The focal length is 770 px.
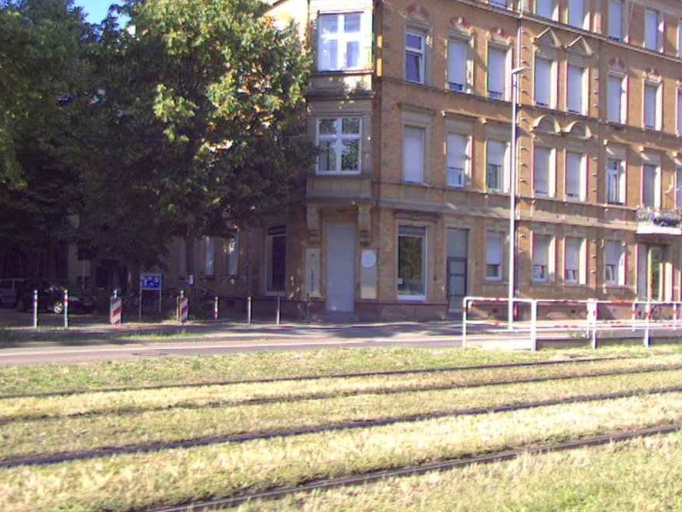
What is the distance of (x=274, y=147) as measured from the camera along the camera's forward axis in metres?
27.2

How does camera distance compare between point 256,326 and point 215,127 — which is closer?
point 256,326

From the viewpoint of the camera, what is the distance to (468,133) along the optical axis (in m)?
32.4

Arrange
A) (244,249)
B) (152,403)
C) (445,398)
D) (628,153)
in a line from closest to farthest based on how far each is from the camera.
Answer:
(152,403)
(445,398)
(244,249)
(628,153)

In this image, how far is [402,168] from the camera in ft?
99.8

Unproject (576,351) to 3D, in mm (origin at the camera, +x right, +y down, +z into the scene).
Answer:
(4411, 1741, 15115)

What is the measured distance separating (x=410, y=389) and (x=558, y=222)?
2759 cm

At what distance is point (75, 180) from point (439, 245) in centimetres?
1845

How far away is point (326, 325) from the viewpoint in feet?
81.7

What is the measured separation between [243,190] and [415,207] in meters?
7.73

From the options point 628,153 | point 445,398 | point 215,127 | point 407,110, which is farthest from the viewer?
point 628,153

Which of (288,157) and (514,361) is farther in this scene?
(288,157)

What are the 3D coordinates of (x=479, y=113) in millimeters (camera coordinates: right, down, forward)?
(5649, -5645, 32712)

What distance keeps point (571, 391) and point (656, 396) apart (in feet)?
3.00

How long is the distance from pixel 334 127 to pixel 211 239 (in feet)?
32.5

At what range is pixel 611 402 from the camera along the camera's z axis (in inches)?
342

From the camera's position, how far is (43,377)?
9.43 meters

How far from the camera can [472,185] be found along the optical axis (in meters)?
32.4

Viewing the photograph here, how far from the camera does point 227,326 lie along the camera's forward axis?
22.6 meters

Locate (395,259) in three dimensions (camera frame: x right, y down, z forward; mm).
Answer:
(2214, 158, 33080)

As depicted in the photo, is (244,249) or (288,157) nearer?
(288,157)

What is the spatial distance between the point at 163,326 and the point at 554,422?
16080 mm

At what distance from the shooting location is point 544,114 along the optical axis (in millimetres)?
34666
